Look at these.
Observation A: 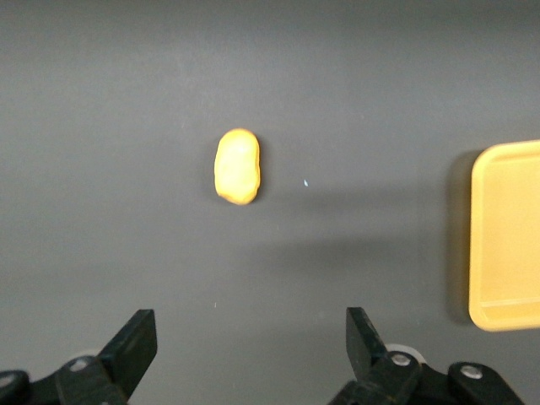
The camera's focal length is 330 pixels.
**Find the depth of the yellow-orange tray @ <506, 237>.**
18.0 in.

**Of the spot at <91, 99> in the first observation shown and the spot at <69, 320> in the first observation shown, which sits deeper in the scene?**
The spot at <69, 320> in the first observation shown.

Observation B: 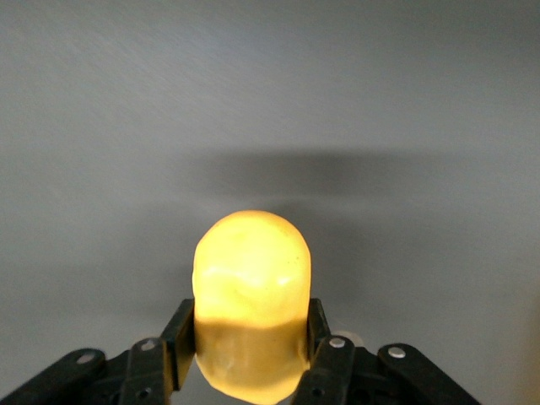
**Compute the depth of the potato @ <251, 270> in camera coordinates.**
5.3 in.

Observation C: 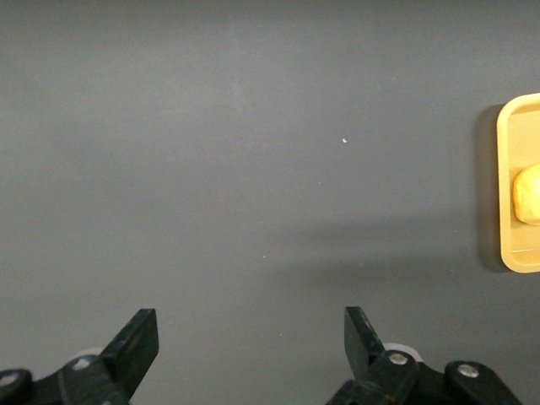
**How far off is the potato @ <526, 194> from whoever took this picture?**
18.2 in.

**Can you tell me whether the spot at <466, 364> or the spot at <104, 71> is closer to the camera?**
The spot at <466, 364>.

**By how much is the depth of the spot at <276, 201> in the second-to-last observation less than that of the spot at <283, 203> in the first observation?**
9.3 in.

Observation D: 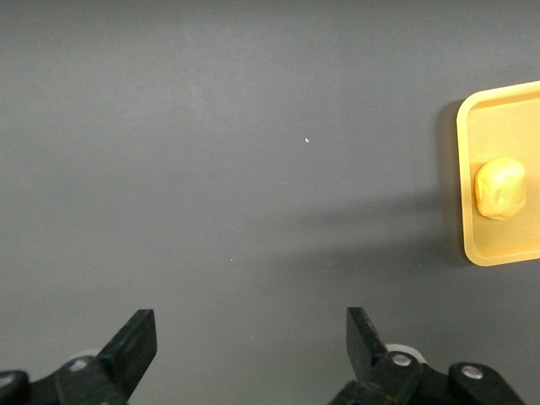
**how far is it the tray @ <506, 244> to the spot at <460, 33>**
13.0 in.

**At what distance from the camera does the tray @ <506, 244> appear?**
20.4 in.

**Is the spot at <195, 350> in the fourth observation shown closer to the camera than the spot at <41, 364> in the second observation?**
No.

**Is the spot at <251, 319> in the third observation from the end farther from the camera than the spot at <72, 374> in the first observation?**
Yes.

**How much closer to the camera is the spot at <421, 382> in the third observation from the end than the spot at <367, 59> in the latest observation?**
14.9 in.

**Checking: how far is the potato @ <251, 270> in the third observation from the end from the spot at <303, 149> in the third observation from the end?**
4.0 in.

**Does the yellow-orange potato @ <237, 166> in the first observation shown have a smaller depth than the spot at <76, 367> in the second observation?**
No.

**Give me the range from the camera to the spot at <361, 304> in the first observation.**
19.1 in.

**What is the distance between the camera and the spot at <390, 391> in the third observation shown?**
3.4 in.

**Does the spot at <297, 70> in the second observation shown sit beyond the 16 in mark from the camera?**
No.

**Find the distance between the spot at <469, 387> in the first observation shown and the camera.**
3.6 in.

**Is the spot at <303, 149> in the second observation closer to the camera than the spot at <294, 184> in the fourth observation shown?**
Yes.

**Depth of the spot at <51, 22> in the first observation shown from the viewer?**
16.0 in.

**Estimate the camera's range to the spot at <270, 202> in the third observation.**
20.7 in.

